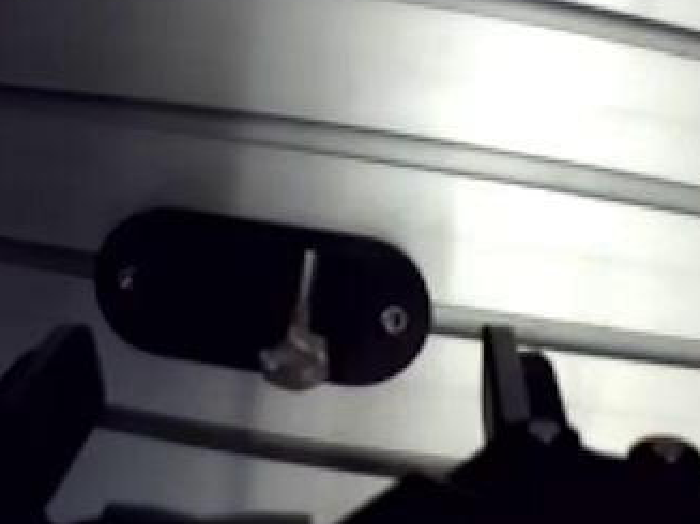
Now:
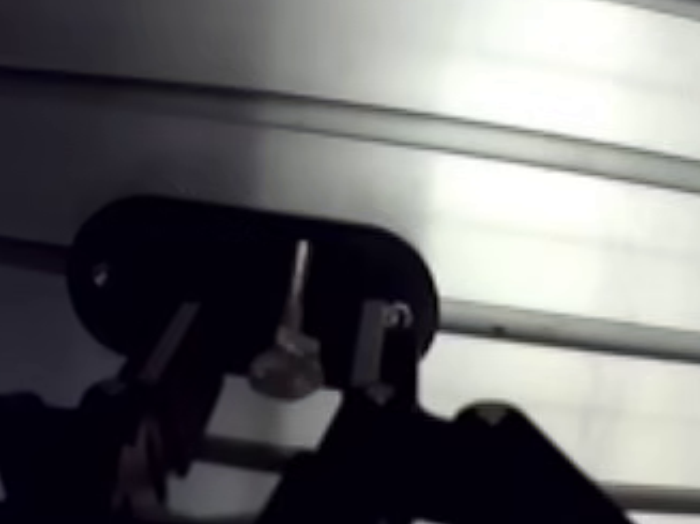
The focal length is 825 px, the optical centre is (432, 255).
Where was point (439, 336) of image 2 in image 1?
[431, 337]
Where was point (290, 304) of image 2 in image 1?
[298, 307]
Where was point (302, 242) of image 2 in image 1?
[309, 252]
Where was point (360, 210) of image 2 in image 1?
[362, 224]
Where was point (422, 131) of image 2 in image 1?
[417, 152]
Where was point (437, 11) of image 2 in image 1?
[431, 44]
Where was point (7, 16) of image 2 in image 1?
[39, 41]
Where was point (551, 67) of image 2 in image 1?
[533, 95]
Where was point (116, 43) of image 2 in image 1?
[141, 69]
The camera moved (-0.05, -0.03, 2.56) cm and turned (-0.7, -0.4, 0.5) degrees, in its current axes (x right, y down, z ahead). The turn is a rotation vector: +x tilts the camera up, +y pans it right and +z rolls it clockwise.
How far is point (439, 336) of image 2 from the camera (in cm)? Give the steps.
In image 1: (431, 337)
Lens distortion: small
With the camera's turn undone = (431, 337) rotated by (0.7, 0.4, -0.5) degrees = (437, 327)
Parallax in y = 327 - 336 = -9 px, too small to triangulate
Depth by eye ≈ 23.1 cm
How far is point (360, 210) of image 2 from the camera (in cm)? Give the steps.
In image 1: (362, 224)
Lens distortion: small
With the camera's turn undone = (362, 224) rotated by (0.7, 0.4, -0.5) degrees = (367, 215)
Parallax in x = 367 - 360 = 7 px, too small to triangulate
Depth by eye ≈ 22.4 cm
